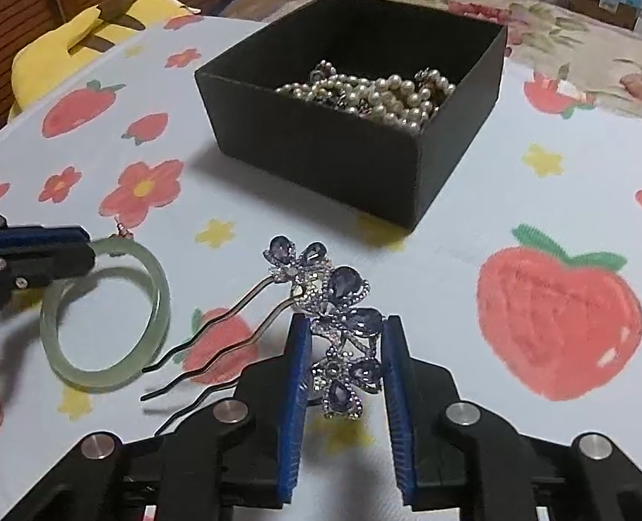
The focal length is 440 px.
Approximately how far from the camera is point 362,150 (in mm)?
177

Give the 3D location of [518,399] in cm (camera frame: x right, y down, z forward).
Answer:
(7.3, 5.4, 14.6)

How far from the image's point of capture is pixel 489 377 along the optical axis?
15.4 cm

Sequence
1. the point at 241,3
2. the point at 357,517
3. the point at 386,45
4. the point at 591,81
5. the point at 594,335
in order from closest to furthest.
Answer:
the point at 357,517 < the point at 594,335 < the point at 386,45 < the point at 591,81 < the point at 241,3

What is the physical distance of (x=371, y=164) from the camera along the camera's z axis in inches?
7.11

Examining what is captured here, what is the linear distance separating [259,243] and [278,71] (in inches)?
4.84

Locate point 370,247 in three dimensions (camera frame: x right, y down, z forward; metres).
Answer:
(0.022, -0.006, 0.197)

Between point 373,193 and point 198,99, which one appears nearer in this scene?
point 373,193

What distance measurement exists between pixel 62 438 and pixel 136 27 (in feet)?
2.252

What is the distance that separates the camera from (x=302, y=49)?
266 mm

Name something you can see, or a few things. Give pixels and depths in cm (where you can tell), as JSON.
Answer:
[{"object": "pale green jade bangle", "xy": [94, 377]}, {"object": "hair comb", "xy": [335, 305], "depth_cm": 13.4}, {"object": "open black box", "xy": [321, 150], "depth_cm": 19.4}]

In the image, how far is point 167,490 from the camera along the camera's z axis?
0.060m

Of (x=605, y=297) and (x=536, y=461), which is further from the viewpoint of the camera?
(x=605, y=297)

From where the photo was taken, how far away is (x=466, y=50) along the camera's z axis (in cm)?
23.1

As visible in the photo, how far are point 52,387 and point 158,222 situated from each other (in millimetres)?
104

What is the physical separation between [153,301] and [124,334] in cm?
2.1

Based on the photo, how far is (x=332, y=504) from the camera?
134 millimetres

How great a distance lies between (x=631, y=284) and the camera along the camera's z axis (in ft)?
0.541
